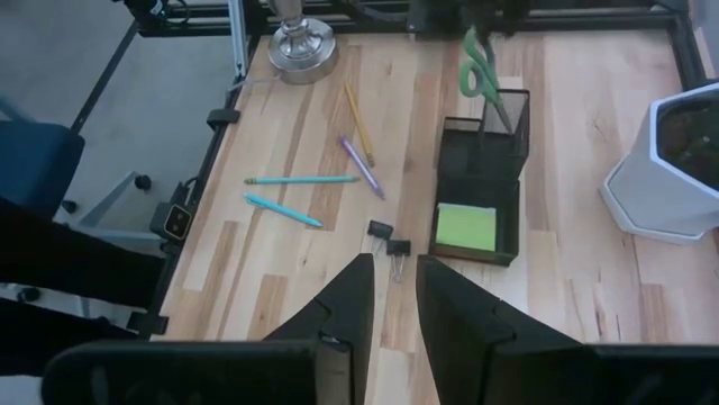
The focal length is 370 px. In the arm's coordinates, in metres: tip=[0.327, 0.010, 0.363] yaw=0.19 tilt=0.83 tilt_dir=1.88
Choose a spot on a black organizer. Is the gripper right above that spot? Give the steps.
Black organizer: pixel (481, 179)
Going straight down, the gripper lands at: (407, 358)
Error right in the image ~ 0.112 m
Error up in the image ~ 0.220 m
Image right, in the arm's axes = (cos(yaw), sin(yaw)) = (cos(0.19), sin(0.19)) = (0.982, 0.189)
Image up, in the arm's axes = (-sin(yaw), cos(yaw)) = (-0.189, 0.982)
Move = error right * image right + error up * image up = 0.112 * (0.982, 0.189) + 0.220 * (-0.189, 0.982) = (0.068, 0.237) m
Target = tip + move = (0.327, 0.010) + (0.068, 0.237) = (0.395, 0.247) m
Length of the move = sqrt(0.068**2 + 0.237**2) = 0.247 m
Lined up (within 0.02 m)? 0.247 >= 0.02, so no
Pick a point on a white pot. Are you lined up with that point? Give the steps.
White pot: pixel (669, 169)
Going straight down, the gripper lands at: (407, 358)
Error right in the image ~ 0.266 m
Error up in the image ~ 0.158 m
Image right, in the arm's axes = (cos(yaw), sin(yaw)) = (cos(0.19), sin(0.19)) = (0.982, 0.189)
Image up, in the arm's axes = (-sin(yaw), cos(yaw)) = (-0.189, 0.982)
Move = error right * image right + error up * image up = 0.266 * (0.982, 0.189) + 0.158 * (-0.189, 0.982) = (0.231, 0.205) m
Target = tip + move = (0.327, 0.010) + (0.231, 0.205) = (0.558, 0.215) m
Length of the move = sqrt(0.231**2 + 0.205**2) = 0.309 m
Lined up (within 0.02 m)? 0.309 >= 0.02, so no
